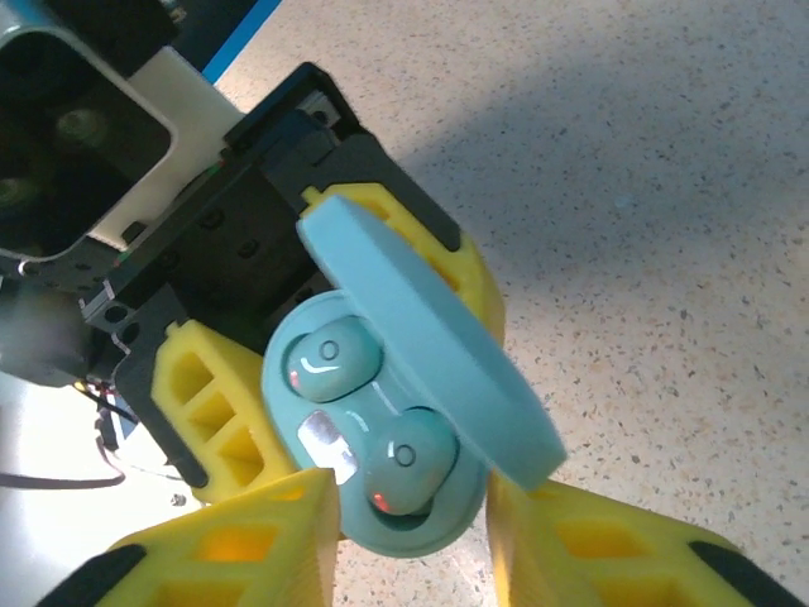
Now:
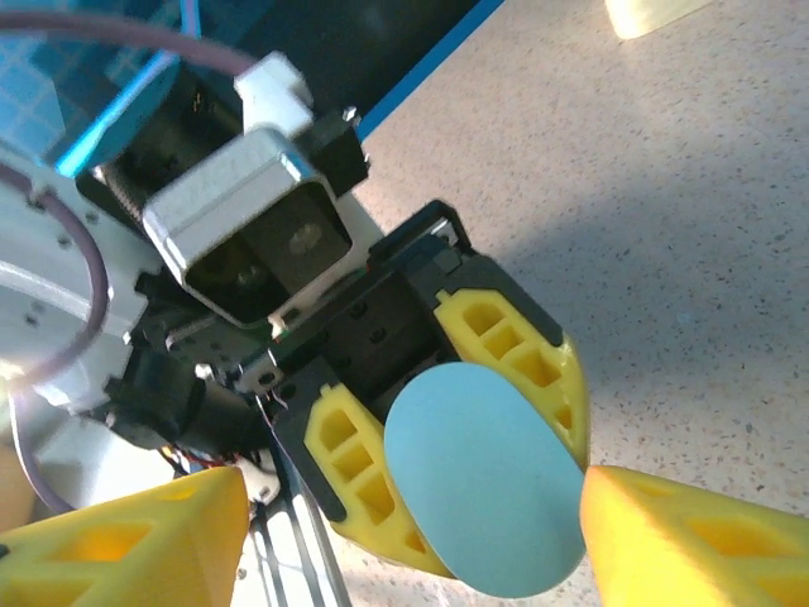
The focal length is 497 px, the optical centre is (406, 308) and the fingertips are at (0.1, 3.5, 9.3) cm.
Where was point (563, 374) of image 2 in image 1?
[464, 283]
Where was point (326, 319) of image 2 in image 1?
[171, 235]
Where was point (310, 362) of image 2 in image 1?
[156, 292]
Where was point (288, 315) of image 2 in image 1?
[129, 232]
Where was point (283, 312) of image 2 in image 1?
[120, 229]
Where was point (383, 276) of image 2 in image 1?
[238, 172]
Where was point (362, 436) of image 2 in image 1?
[220, 384]
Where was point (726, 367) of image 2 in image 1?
[663, 252]
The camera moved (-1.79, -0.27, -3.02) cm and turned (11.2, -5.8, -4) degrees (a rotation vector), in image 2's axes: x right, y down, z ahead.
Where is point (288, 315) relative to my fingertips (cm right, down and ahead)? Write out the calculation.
In image 1: (129, 232)
Lens distortion: small
Without the rotation = (129, 232) rotated by (-11.2, 5.8, 4) degrees = (197, 315)
Parallax in x = 197 − 288 = -91 px
Pixels from centre = 197 − 406 = -209 px
Depth = (focal length × move right − pixels from centre × move ahead) / parallax = (497 × (-1.79) − (-209) × (-3.02)) / (-91) = (-889.63 − 631.18) / (-91) = -1520.81 / (-91) = 16.7 cm
Right of the camera = (x − centre x) × depth / focal length = (288 − 406) × 16.7 / 497 = -4.0 cm
Down from the camera = (y − centre y) × depth / focal length = (315 − 308) × 16.7 / 497 = 0.2 cm
From the fingertips = (right, down, depth) − fingertips = (-4.0, 0.2, 16.7) − (0.1, 3.5, 9.3) = (-4.1, -3.3, 7.4) cm
Would closing now pinch that exact spot? no
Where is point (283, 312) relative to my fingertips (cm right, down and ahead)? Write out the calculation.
In image 1: (120, 229)
Lens distortion: small
Without the rotation = (120, 229) rotated by (-11.2, 5.8, 4) degrees = (190, 312)
Parallax in x = 190 − 283 = -93 px
Pixels from centre = 190 − 406 = -216 px
Depth = (focal length × move right − pixels from centre × move ahead) / parallax = (497 × (-1.79) − (-216) × (-3.02)) / (-93) = (-889.63 − 652.32) / (-93) = -1541.95 / (-93) = 16.6 cm
Right of the camera = (x − centre x) × depth / focal length = (283 − 406) × 16.6 / 497 = -4.1 cm
Down from the camera = (y − centre y) × depth / focal length = (312 − 308) × 16.6 / 497 = 0.1 cm
From the fingertips = (right, down, depth) − fingertips = (-4.1, 0.1, 16.6) − (0.1, 3.5, 9.3) = (-4.2, -3.4, 7.3) cm
Would closing now pinch that exact spot? no
